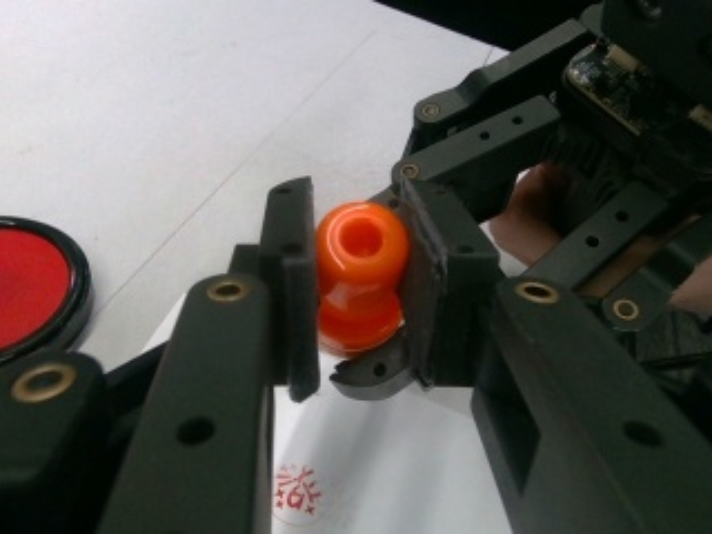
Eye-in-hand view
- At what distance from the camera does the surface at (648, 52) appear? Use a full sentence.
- The distance from the camera to the surface at (648, 52) is 116 mm.
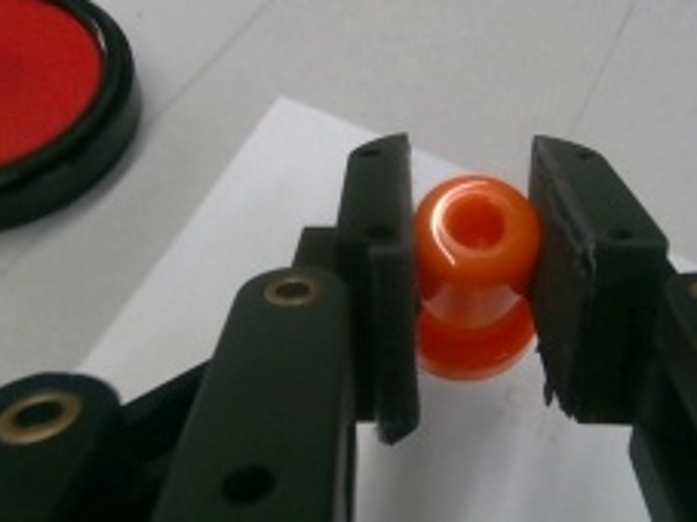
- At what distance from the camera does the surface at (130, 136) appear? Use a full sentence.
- The distance from the camera to the surface at (130, 136) is 160 mm.
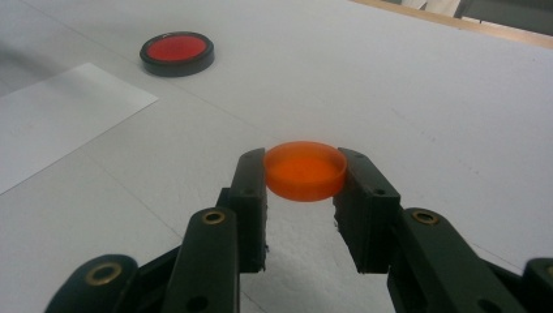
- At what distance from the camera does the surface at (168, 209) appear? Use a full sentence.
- The distance from the camera to the surface at (168, 209) is 161 mm.
